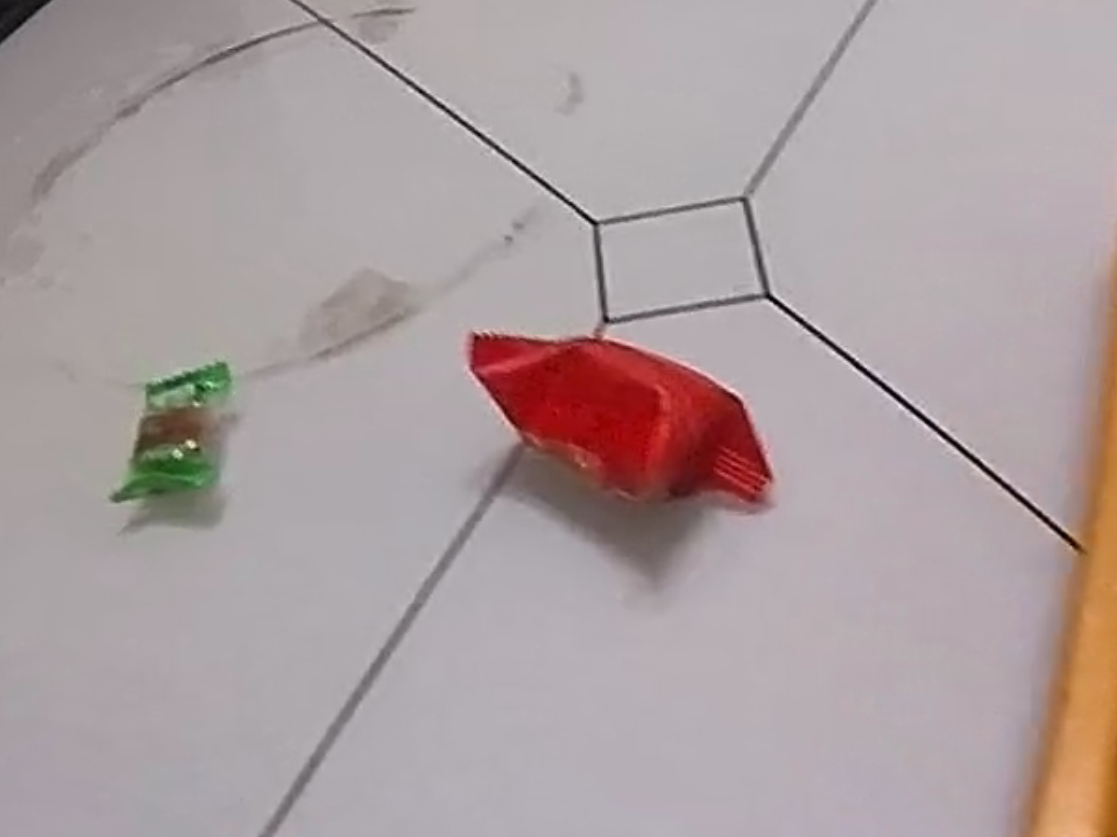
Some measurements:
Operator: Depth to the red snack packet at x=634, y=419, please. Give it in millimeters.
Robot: 308 millimeters.
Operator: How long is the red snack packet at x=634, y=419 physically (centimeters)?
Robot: 7 centimeters.
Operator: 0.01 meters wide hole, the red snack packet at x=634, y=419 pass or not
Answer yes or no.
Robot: No.
